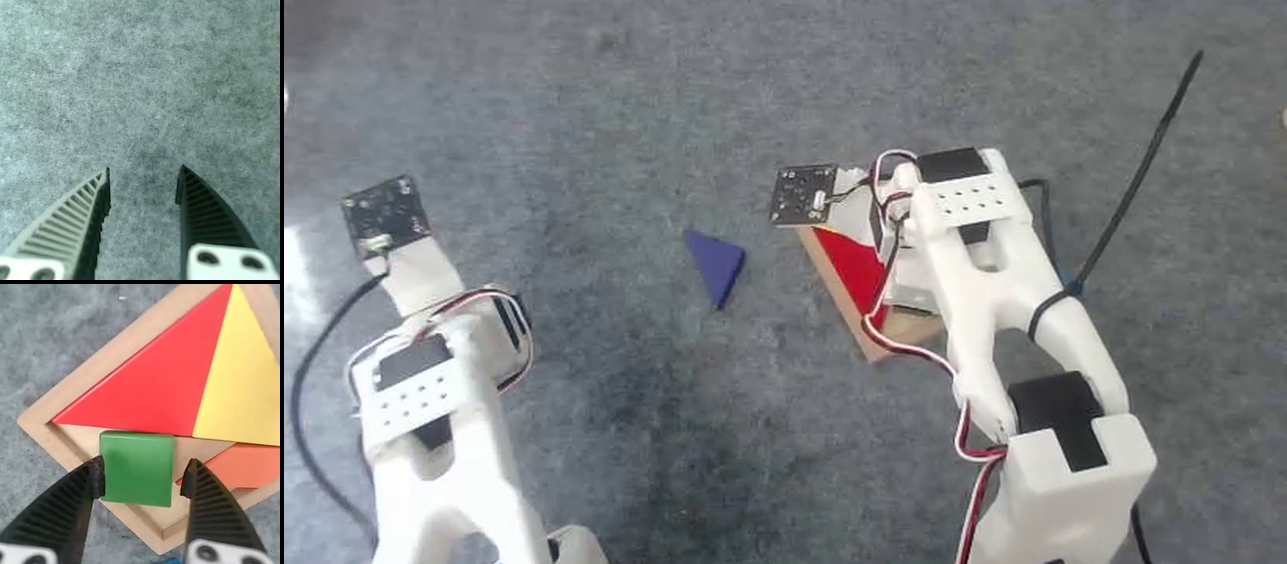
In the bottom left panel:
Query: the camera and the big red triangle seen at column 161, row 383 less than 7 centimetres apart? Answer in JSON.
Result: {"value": false}
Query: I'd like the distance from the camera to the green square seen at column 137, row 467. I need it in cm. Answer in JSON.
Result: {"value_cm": 13.0}
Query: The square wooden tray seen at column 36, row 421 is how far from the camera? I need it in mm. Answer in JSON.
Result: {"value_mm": 125}
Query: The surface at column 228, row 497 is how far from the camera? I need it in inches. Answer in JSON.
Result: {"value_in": 3.9}
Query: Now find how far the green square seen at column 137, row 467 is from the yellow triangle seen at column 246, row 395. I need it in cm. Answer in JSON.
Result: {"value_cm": 6.2}
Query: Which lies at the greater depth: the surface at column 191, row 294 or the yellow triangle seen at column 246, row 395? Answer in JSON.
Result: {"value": "yellow triangle seen at column 246, row 395"}
